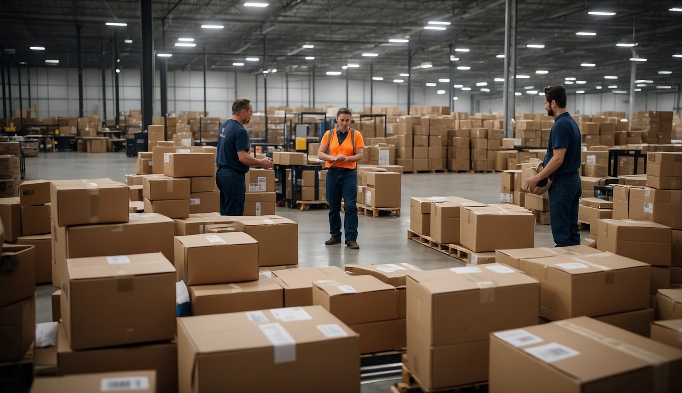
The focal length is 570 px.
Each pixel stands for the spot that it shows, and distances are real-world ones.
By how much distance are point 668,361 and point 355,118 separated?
1843 centimetres

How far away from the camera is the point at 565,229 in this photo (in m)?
4.55

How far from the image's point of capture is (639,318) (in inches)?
125

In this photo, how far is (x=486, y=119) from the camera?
21453mm

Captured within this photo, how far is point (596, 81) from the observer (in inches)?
1510

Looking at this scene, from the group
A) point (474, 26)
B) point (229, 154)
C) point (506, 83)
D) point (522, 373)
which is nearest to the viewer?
point (522, 373)

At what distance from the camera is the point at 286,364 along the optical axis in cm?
225

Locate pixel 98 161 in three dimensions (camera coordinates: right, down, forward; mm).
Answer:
(-8092, -1151, 19031)

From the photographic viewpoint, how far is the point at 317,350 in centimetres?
229

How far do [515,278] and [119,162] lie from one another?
1774 cm

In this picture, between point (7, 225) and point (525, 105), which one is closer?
point (7, 225)

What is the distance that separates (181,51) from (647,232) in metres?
28.5

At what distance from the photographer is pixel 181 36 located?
2820 cm

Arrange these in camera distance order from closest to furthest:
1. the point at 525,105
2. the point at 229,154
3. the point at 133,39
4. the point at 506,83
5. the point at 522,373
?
1. the point at 522,373
2. the point at 229,154
3. the point at 506,83
4. the point at 133,39
5. the point at 525,105

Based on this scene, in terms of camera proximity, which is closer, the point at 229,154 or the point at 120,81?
the point at 229,154

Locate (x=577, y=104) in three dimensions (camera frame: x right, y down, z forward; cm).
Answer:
(1982, -768, 4772)

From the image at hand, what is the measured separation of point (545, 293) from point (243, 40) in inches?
1100

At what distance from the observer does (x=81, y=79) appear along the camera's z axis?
25203 mm

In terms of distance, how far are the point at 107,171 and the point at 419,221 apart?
1104 cm

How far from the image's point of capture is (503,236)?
17.5 feet

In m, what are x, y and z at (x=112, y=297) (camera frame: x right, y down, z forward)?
(-1.05, 0.46, 2.61)

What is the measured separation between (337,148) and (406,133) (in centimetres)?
1124

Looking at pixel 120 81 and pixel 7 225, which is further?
pixel 120 81
